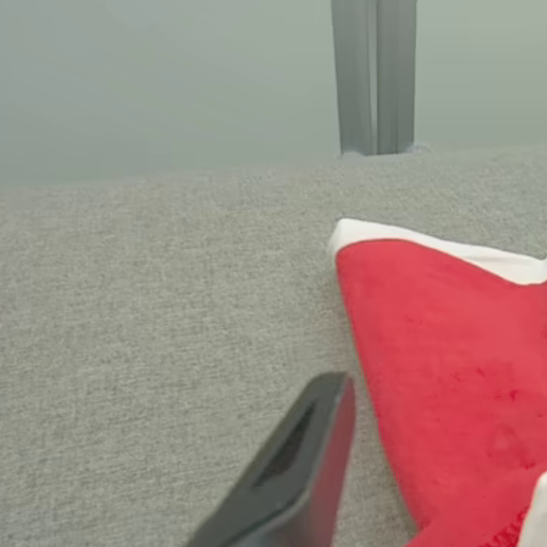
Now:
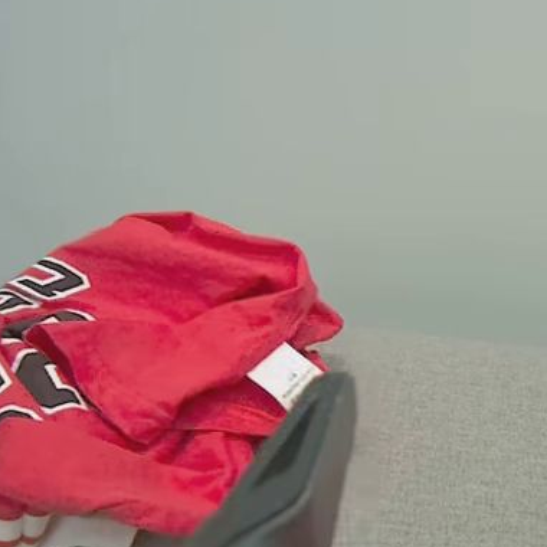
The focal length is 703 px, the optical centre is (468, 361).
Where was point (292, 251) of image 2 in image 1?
out of view
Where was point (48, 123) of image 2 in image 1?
out of view
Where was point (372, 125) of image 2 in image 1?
out of view
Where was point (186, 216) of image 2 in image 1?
out of view
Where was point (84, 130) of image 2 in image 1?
out of view
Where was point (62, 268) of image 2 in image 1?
out of view
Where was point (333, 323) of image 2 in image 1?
out of view
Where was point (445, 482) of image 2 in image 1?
[48, 374]
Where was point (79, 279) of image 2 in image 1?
out of view
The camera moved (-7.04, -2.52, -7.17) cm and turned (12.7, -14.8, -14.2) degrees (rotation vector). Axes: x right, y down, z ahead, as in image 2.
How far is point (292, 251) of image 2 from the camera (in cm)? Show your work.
In image 1: out of view, so can't triangulate
Estimated depth ≈ 36.9 cm
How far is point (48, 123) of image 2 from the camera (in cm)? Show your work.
In image 1: out of view, so can't triangulate
Estimated depth ≈ 68.9 cm
